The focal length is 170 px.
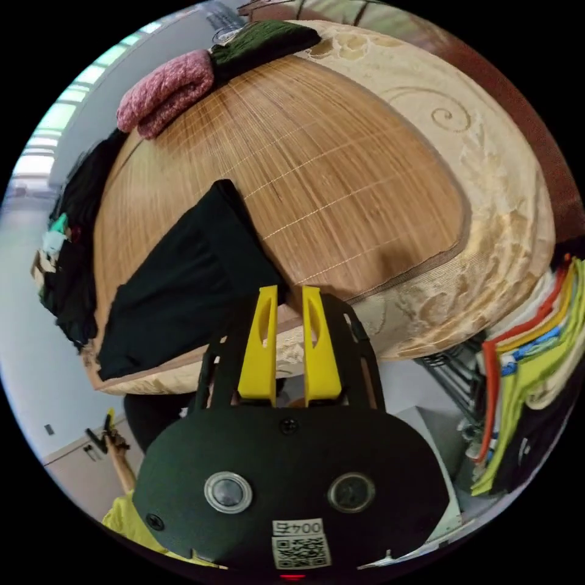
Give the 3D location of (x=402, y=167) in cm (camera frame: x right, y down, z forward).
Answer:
(15.0, -17.7, 16.6)

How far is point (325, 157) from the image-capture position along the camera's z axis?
7.69 inches

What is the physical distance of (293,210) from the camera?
0.215 meters

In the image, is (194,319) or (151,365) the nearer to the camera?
(194,319)

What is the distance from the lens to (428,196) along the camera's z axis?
0.162 meters

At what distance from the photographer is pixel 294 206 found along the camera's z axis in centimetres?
21.4

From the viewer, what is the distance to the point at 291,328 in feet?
0.742

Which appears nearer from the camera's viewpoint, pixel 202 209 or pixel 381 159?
pixel 381 159

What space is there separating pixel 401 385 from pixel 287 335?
1.021 metres

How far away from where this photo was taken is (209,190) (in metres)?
0.211

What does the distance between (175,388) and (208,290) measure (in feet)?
0.974

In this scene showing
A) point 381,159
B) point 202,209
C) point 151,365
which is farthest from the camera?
point 151,365

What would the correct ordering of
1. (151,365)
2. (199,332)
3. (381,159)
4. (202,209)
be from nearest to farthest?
(381,159) < (202,209) < (199,332) < (151,365)

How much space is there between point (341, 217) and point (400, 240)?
0.080 meters

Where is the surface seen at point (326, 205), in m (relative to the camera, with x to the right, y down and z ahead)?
(0.041, -0.119, 0.203)

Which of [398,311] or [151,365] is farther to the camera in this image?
[151,365]

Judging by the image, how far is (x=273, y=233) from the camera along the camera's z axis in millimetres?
224

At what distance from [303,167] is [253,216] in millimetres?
105

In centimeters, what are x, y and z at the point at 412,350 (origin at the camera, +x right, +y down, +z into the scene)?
(21.9, 10.3, 26.2)

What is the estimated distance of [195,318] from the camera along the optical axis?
26.0 cm

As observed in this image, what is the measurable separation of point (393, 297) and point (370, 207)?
0.118 meters

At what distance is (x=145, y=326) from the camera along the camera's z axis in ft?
1.002

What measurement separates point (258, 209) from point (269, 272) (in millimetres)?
98
